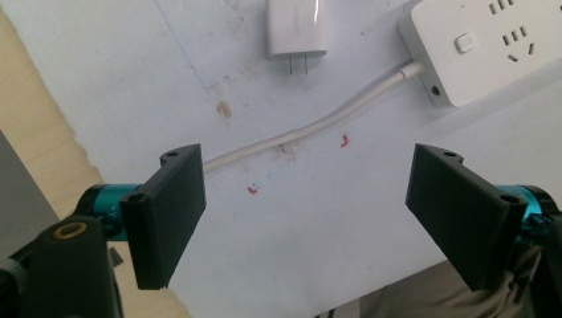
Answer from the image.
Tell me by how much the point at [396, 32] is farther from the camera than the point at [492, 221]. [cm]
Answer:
17.2
